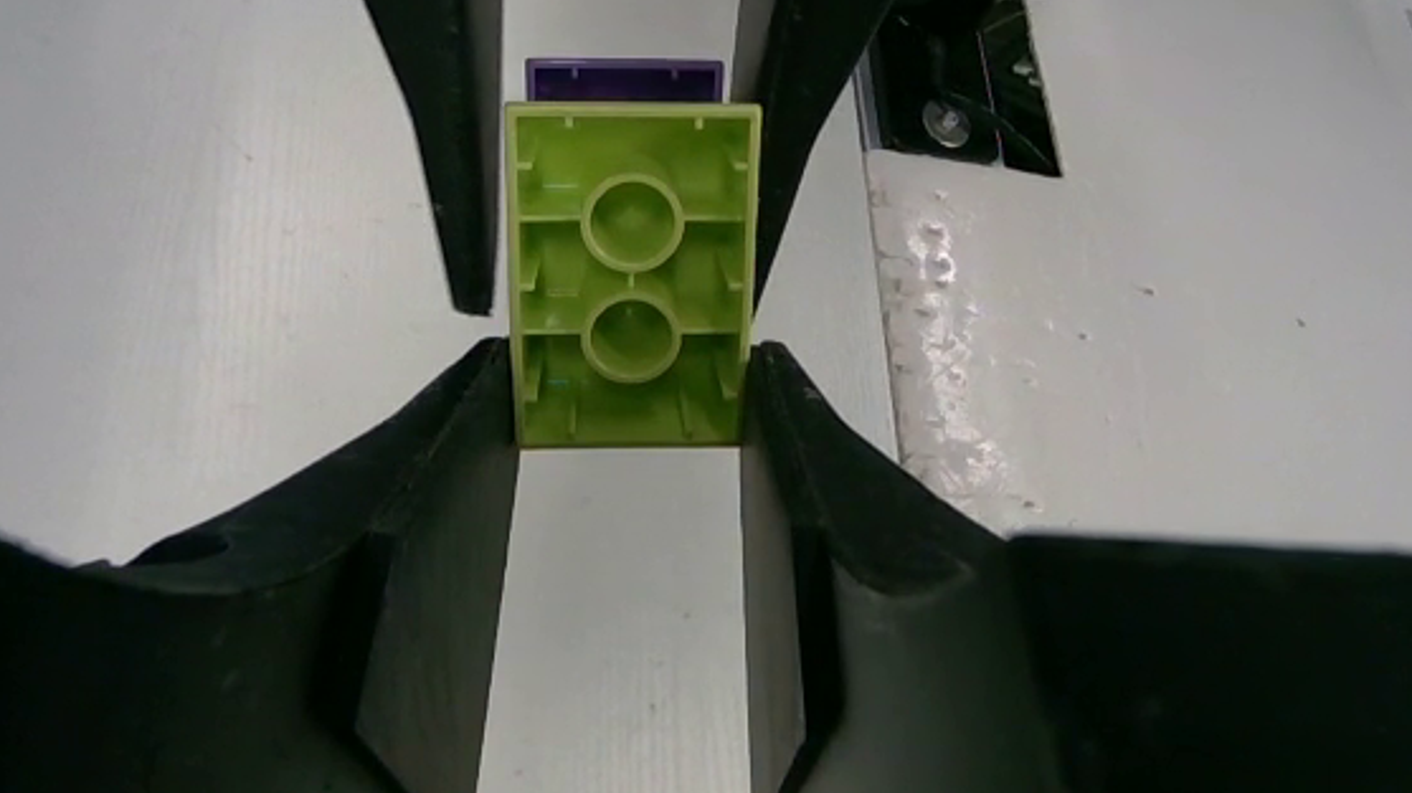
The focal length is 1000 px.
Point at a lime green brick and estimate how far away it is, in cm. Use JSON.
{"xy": [629, 193], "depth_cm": 12.6}
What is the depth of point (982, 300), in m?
0.497
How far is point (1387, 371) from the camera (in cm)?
57.9
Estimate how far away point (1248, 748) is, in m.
0.030
